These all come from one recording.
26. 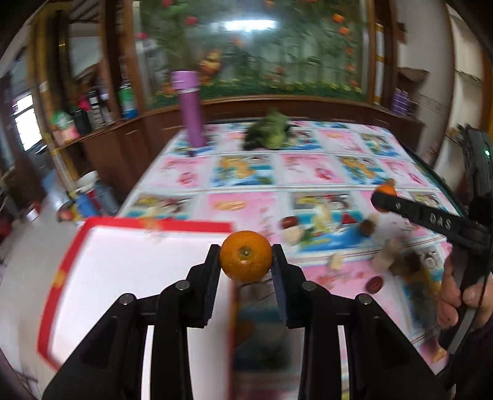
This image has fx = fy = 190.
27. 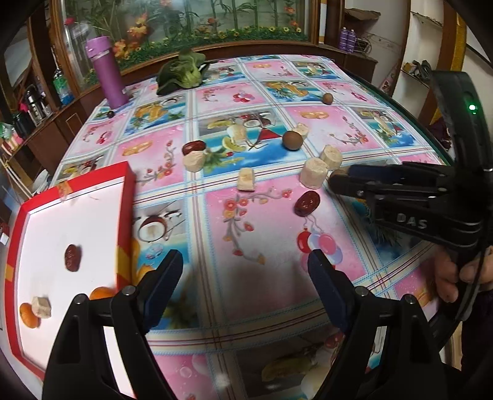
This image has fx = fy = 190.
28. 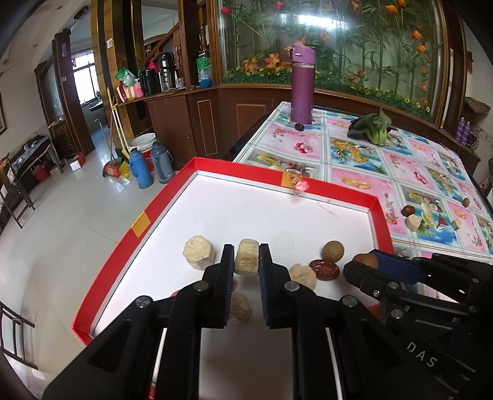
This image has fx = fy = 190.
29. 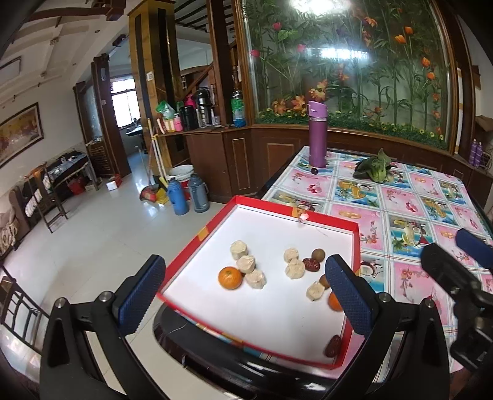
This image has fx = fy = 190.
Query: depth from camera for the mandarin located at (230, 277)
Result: Around 24.1 cm
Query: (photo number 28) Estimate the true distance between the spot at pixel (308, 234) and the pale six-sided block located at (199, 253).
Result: Around 11.7 cm
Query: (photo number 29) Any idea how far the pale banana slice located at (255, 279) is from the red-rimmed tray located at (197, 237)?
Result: Around 12.5 cm
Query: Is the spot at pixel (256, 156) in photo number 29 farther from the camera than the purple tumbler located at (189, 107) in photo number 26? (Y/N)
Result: Y
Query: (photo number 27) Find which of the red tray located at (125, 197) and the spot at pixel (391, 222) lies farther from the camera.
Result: The red tray located at (125, 197)
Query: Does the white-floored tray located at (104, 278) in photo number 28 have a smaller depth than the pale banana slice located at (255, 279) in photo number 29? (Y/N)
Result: Y
